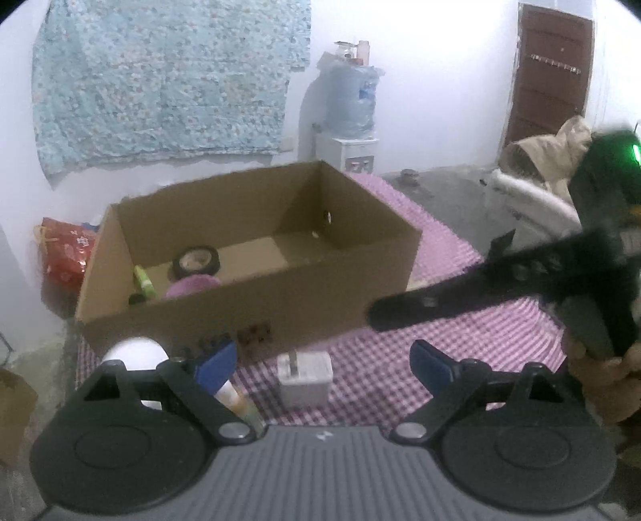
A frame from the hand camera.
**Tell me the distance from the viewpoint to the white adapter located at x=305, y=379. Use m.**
0.238 m

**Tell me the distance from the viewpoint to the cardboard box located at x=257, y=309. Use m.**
0.245 m

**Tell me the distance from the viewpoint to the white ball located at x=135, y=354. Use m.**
0.164 m

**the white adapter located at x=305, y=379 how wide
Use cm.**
4.5 cm

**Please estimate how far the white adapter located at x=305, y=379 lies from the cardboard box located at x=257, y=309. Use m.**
0.071 m

